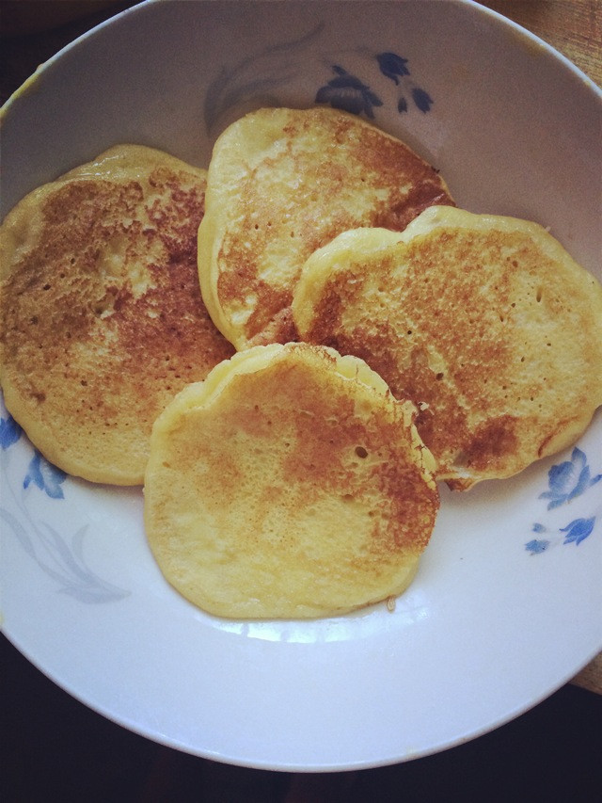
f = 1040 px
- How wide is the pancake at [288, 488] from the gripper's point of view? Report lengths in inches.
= 3
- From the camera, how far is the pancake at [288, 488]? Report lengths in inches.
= 13
